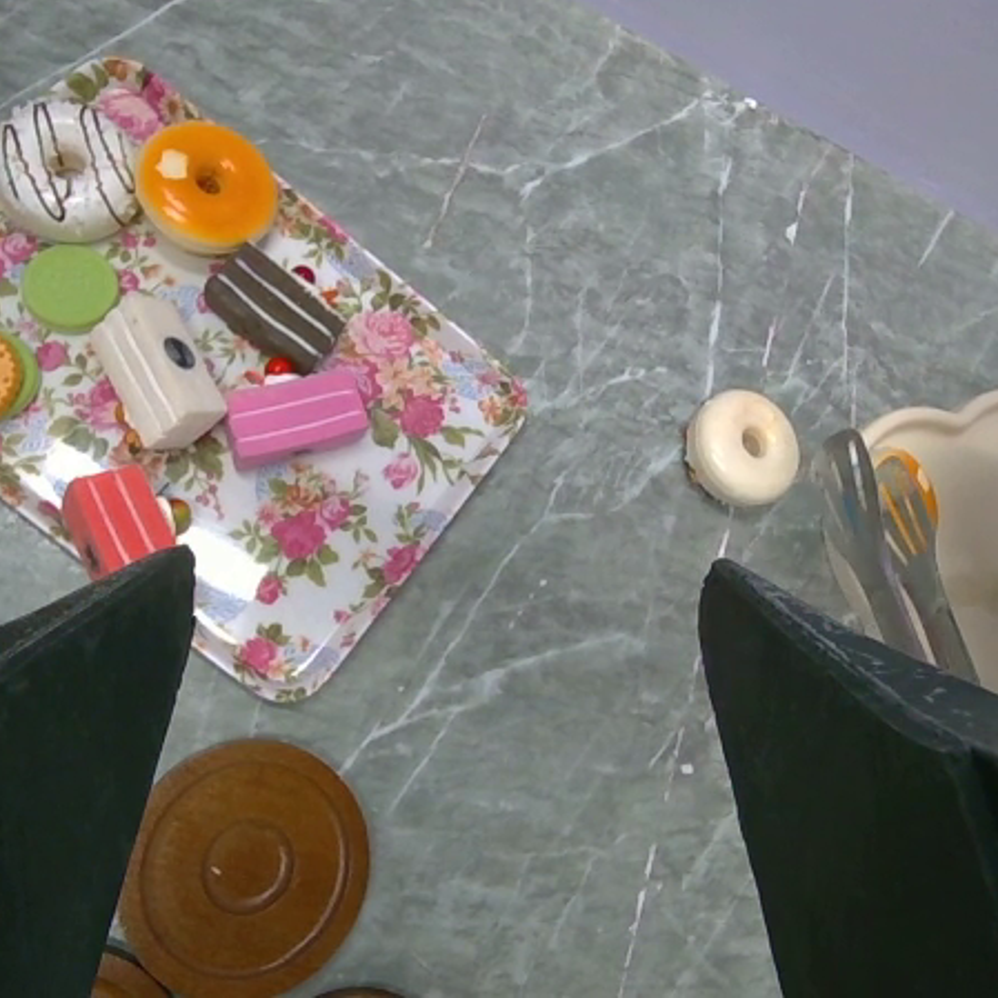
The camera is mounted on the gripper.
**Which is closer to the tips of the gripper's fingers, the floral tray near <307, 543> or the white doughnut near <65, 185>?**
floral tray

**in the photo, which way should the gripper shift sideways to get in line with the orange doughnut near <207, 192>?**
left

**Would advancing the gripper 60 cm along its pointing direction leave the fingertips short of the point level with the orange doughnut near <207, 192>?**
No.

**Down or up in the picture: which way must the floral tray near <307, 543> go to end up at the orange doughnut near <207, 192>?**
up

